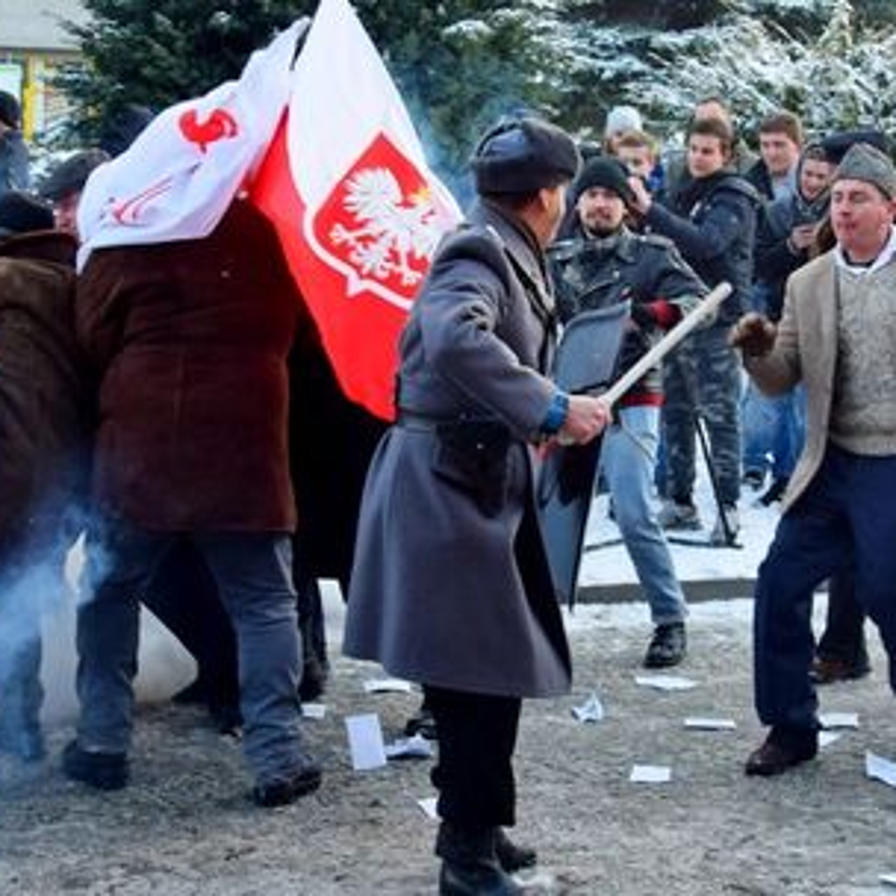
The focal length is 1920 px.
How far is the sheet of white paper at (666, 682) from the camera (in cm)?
727.7
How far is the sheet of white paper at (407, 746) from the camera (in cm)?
623.0
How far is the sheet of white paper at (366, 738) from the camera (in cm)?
612.1
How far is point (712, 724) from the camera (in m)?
6.633
